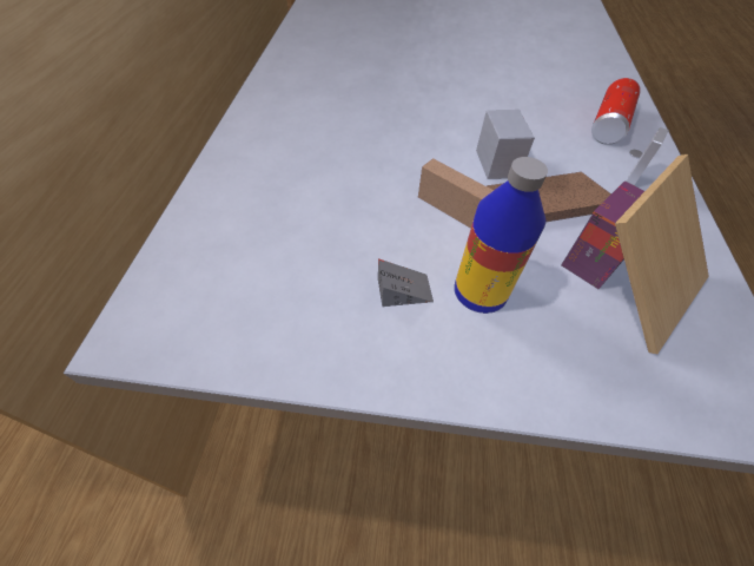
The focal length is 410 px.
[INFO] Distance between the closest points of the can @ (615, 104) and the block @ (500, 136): 14.4 centimeters
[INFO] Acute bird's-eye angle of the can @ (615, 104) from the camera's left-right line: 61 deg
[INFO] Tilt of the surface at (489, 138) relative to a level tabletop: 90 deg
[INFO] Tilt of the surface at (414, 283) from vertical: 58 deg
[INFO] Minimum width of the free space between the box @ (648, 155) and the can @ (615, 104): 5.9 centimeters
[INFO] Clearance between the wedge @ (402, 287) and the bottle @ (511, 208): 2.7 centimeters
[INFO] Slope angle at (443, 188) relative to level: 90 deg
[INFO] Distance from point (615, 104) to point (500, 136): 24.4 centimeters
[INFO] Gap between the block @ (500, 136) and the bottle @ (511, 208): 17.4 centimeters
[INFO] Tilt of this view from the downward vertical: 36 deg
